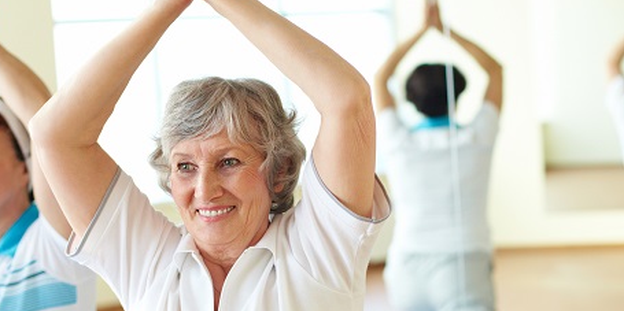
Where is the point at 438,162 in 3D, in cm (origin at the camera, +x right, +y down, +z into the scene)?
(33, 2, 268)

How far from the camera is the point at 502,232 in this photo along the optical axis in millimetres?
2790

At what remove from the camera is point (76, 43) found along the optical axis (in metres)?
2.29

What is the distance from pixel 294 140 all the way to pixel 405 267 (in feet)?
4.31

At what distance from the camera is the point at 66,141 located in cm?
146

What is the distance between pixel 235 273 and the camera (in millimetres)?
1450

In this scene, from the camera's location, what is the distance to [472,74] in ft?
8.87

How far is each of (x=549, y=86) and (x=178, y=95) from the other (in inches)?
59.4

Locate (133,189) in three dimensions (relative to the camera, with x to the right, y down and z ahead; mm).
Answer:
(-267, 51, 1539)

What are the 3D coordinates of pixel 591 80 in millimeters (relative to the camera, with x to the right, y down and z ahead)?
(753, -203, 2770)

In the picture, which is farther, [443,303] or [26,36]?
[443,303]

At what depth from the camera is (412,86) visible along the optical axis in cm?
261

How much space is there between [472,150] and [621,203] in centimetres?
46

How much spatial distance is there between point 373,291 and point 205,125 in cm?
136

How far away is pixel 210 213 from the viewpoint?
144 cm

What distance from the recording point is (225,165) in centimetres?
146

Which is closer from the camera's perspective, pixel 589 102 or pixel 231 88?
pixel 231 88

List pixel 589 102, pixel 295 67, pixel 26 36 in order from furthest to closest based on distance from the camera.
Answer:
1. pixel 589 102
2. pixel 26 36
3. pixel 295 67

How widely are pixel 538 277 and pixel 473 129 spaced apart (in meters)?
0.47

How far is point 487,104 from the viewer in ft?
8.83

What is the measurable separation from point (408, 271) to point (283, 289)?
138 centimetres

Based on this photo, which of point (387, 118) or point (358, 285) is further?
point (387, 118)

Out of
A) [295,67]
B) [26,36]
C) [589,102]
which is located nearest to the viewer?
[295,67]
